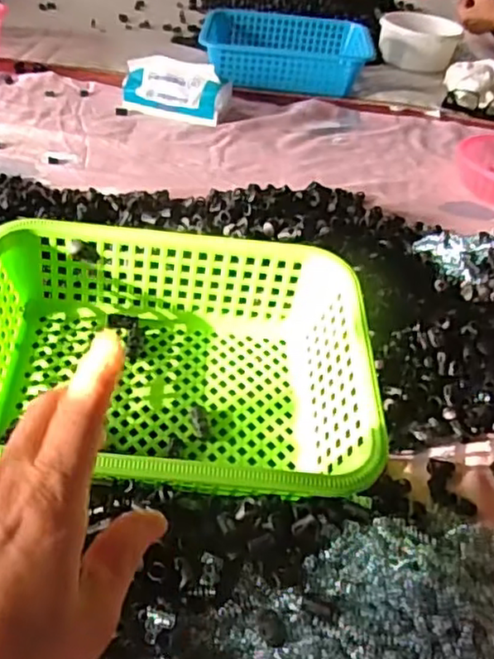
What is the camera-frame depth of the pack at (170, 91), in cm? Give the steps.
Edges: (124, 79), (229, 100)
Physical span parallel to the image plane ≈ 17.0 cm
Span in the image = √((229 - 124)² + (100 - 79)²) = 107 px
Focal length ≈ 630 px
Depth = focal length × physical span / span in the image = 630 × 17.0 / 107 = 100.1 cm
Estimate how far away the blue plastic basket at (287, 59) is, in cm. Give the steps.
Edges: (199, 39), (374, 58)
Physical span parallel to the image plane ≈ 32.8 cm
Span in the image = √((374 - 199)² + (58 - 39)²) = 176 px
Depth = focal length × physical span / span in the image = 630 × 32.8 / 176 = 117.4 cm
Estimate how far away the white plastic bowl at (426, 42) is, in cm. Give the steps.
Edges: (378, 39), (462, 39)
Physical span parallel to the image plane ≈ 17.5 cm
Span in the image = 462 - 378 = 84 px
Depth = focal length × physical span / span in the image = 630 × 17.5 / 84 = 131.2 cm
